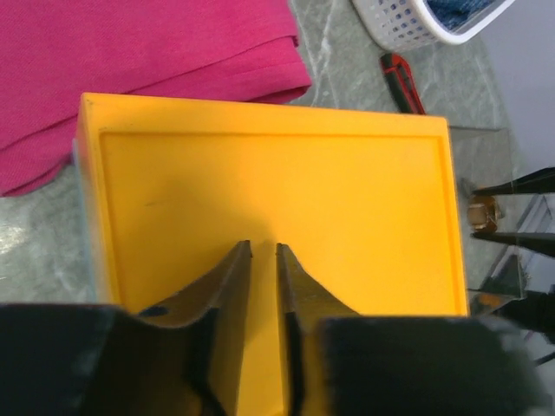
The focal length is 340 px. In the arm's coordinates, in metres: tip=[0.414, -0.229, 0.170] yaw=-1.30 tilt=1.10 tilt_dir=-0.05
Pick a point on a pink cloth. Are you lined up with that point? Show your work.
Pink cloth: at (212, 49)
Where the gripper would land if it went straight down: (255, 250)
Offset right in the image ≈ 0.014 m, ignoring height (the point only appears left of the landing spot because of the viewpoint)
Offset up in the image ≈ 0.158 m
Image right, in the arm's axes = (cos(yaw), sin(yaw)) = (cos(-1.30), sin(-1.30)) = (0.267, -0.964)
Image up, in the arm's axes = (-sin(yaw), cos(yaw)) = (0.964, 0.267)
Move = offset right * image right + offset up * image up = 0.014 * (0.267, -0.964) + 0.158 * (0.964, 0.267) = (0.156, 0.029) m
Goal = tip + move = (0.414, -0.229) + (0.156, 0.029) = (0.570, -0.200) m
Distance to move = sqrt(0.156^2 + 0.029^2) = 0.159 m
Lined up (within 0.02 m)? 0.159 >= 0.02, so no
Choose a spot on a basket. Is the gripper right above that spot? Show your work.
Basket: at (401, 25)
Where the gripper would land if it went straight down: (255, 250)
Offset right in the image ≈ 0.225 m
Offset up in the image ≈ 0.252 m
Image right, in the arm's axes = (cos(yaw), sin(yaw)) = (cos(-1.30), sin(-1.30)) = (0.267, -0.964)
Image up, in the arm's axes = (-sin(yaw), cos(yaw)) = (0.964, 0.267)
Move = offset right * image right + offset up * image up = 0.225 * (0.267, -0.964) + 0.252 * (0.964, 0.267) = (0.303, -0.150) m
Goal = tip + move = (0.414, -0.229) + (0.303, -0.150) = (0.717, -0.379) m
Distance to move = sqrt(0.303^2 + (-0.150)^2) = 0.338 m
Lined up (within 0.02 m)? 0.338 >= 0.02, so no
